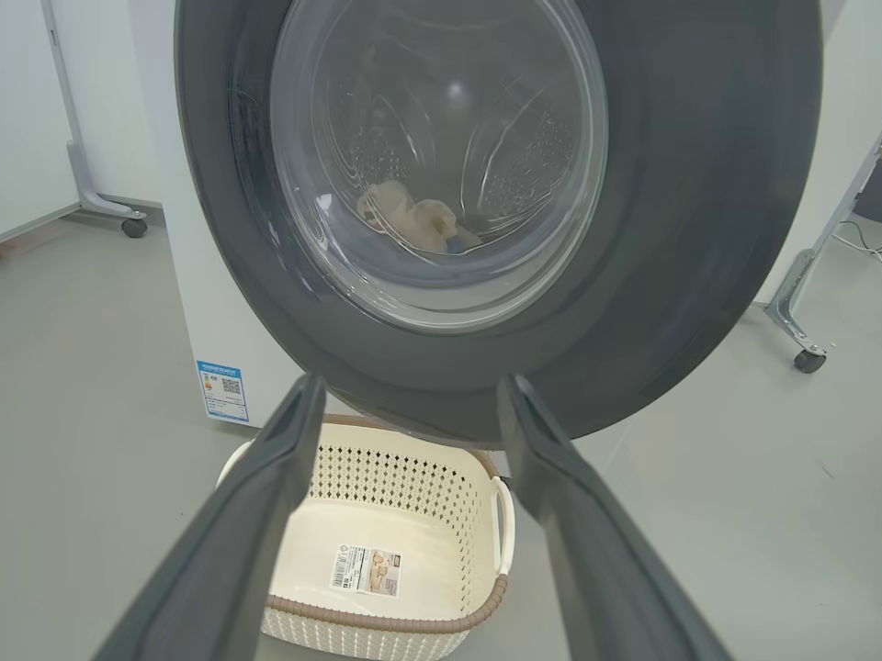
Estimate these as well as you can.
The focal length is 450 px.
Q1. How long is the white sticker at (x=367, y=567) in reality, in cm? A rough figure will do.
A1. 8 cm

